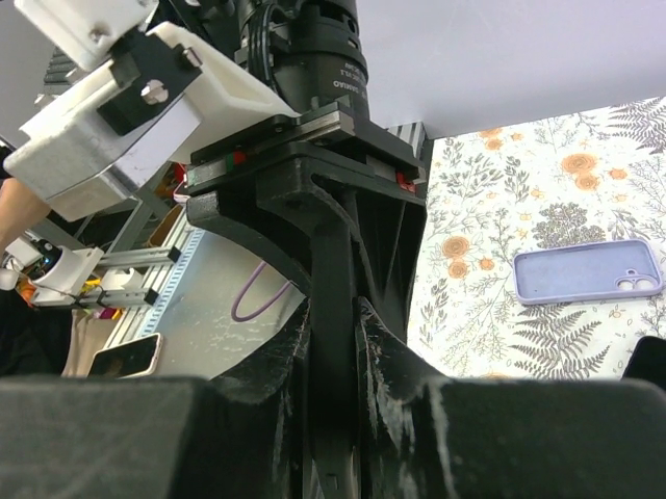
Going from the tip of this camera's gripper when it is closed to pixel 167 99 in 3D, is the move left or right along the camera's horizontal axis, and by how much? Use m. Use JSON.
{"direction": "left", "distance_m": 0.041}

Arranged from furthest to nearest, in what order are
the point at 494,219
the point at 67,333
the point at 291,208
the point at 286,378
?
the point at 67,333 → the point at 494,219 → the point at 291,208 → the point at 286,378

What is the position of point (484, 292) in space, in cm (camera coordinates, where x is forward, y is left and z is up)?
(53.7, -19.5, -5.1)

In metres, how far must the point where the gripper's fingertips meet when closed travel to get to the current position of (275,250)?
0.040

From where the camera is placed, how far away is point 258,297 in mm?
708

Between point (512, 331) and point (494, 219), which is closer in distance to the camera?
point (512, 331)

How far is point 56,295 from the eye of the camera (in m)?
0.941

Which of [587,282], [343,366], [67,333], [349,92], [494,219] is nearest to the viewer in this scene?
[343,366]

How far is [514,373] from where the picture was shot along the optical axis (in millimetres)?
461

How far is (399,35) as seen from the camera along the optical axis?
2.250ft

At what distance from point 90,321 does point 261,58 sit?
1.018 m

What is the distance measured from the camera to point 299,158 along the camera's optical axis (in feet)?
0.432

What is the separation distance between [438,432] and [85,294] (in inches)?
41.97

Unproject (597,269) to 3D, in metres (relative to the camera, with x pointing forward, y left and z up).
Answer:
(0.487, -0.314, -0.019)

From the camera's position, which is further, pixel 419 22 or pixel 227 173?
pixel 419 22

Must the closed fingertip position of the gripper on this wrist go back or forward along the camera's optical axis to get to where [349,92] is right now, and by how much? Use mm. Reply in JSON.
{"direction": "forward", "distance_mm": 20}

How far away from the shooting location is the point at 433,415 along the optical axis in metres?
0.033

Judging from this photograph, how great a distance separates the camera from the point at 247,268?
766 mm

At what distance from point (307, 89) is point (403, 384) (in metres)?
0.130

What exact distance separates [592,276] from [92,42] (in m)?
0.542

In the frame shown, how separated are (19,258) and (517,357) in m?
1.047

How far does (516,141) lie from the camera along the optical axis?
675mm

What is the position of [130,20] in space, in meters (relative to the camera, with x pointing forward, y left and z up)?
(0.094, 0.048, 0.055)

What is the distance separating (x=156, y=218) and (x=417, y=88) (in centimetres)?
209.0

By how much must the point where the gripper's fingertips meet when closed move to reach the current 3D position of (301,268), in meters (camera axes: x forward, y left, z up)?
(0.033, 0.014, 0.013)

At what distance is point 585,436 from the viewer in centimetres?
3.1

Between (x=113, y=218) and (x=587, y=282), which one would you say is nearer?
(x=587, y=282)
